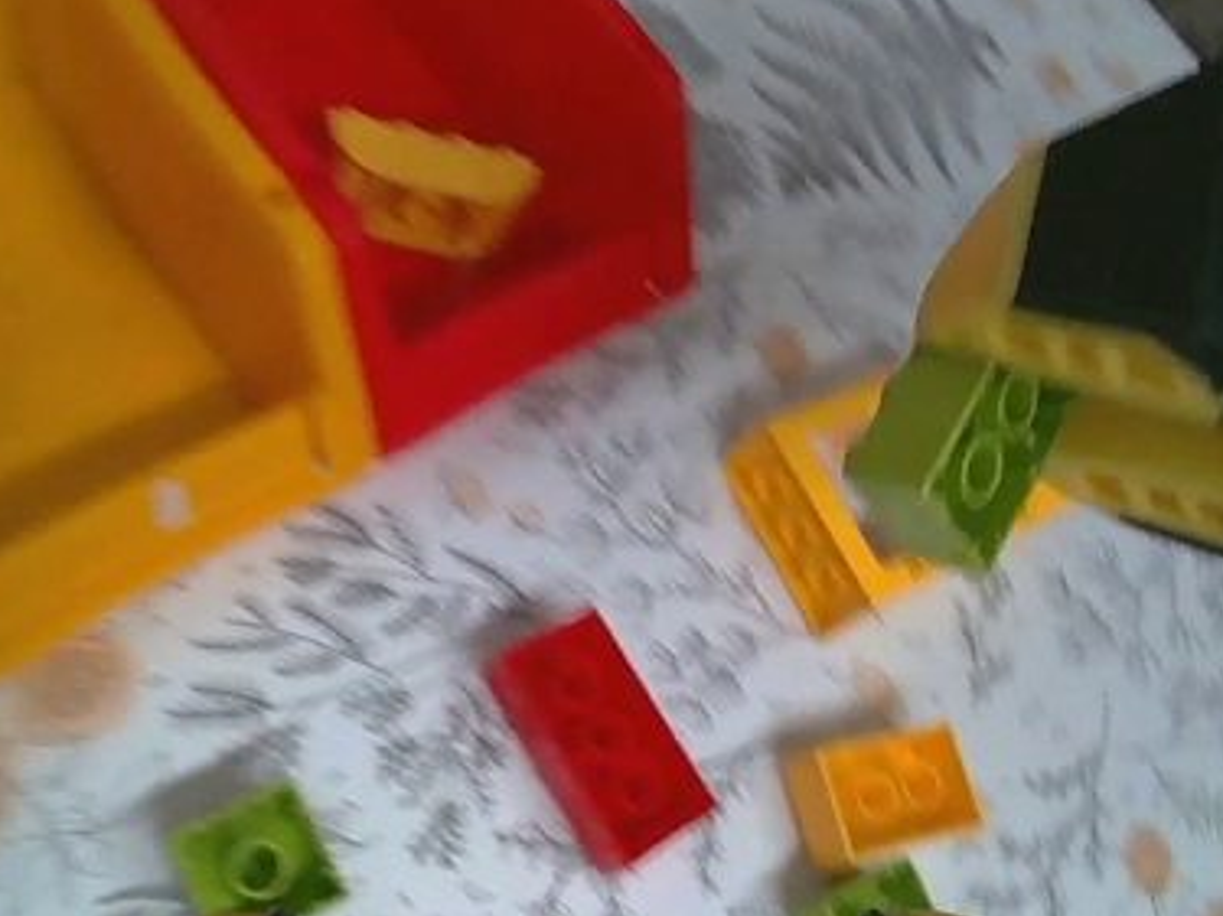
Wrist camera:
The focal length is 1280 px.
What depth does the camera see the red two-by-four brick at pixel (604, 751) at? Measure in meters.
0.333 m

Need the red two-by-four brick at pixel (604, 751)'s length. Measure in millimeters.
63 mm

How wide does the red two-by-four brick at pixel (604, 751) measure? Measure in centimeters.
3.6 cm

